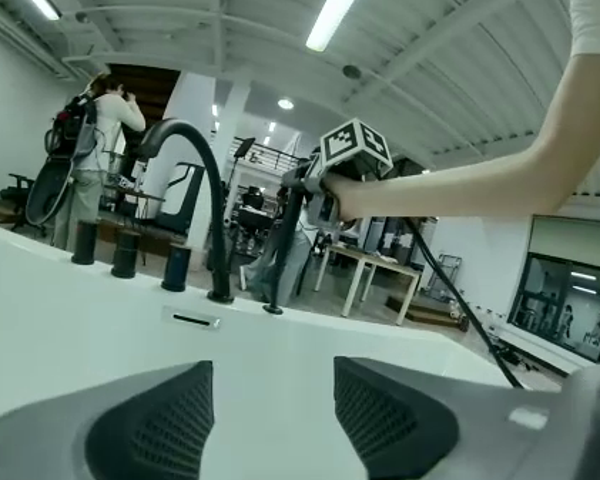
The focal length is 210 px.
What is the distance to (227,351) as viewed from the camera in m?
0.357

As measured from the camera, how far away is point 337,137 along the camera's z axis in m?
0.347

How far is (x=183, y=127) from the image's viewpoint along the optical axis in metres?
0.280

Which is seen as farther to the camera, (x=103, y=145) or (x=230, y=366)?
(x=103, y=145)

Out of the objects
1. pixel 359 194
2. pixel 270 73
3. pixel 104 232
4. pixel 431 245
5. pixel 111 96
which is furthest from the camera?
pixel 431 245

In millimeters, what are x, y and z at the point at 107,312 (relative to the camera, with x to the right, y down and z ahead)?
(-347, 128, 287)

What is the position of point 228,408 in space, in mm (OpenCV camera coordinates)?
(-138, 346, 350)

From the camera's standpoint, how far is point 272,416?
380 millimetres

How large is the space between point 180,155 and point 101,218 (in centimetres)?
145.7

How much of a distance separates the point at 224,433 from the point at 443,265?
5941 mm

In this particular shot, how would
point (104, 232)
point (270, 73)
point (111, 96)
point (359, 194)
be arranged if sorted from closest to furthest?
point (359, 194) → point (111, 96) → point (104, 232) → point (270, 73)

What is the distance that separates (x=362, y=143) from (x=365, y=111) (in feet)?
11.322

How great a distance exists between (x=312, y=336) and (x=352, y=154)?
343 millimetres

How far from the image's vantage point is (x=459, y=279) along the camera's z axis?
4.474 m

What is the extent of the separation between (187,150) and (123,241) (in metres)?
3.323

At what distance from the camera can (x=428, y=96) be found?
2.334 metres

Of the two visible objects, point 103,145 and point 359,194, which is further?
point 103,145

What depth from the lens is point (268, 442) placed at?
0.375 meters

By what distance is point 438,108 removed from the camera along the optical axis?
8.170 ft

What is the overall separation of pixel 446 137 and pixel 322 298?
126.00 inches

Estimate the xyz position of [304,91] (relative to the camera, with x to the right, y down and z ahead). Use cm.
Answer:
(10.6, -211.8, 280.2)

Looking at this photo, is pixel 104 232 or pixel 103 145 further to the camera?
pixel 104 232

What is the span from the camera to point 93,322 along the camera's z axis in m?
0.275
